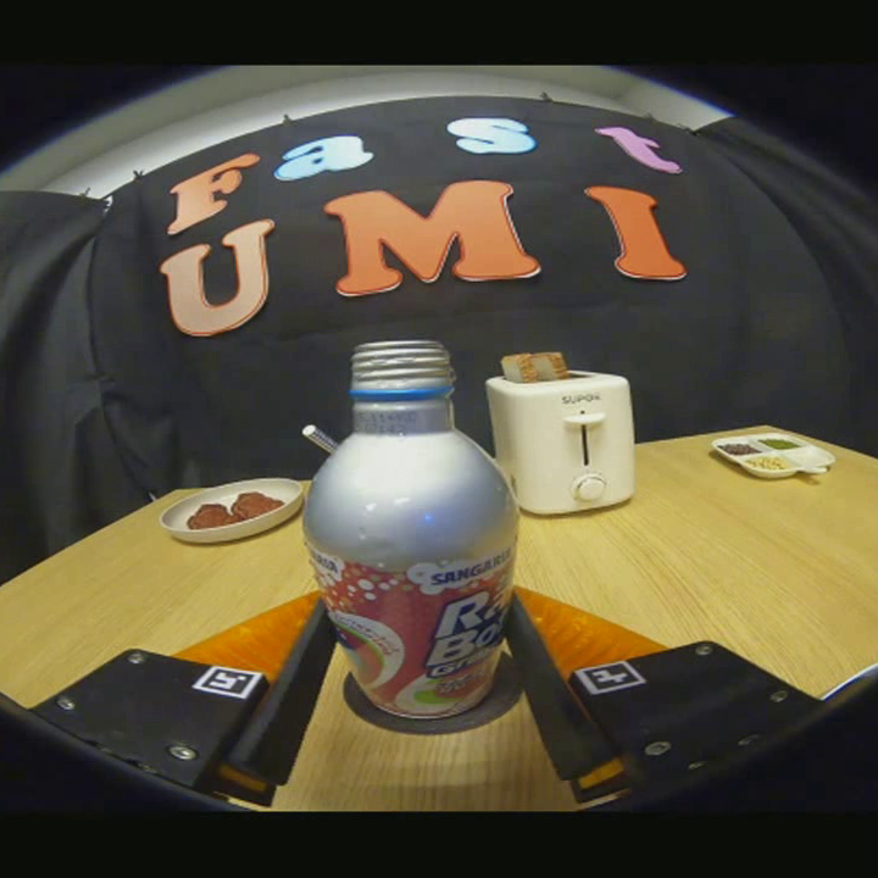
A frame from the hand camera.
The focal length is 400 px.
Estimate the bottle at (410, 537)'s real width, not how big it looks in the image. 5.9 cm
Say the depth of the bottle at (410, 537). 9.6 cm
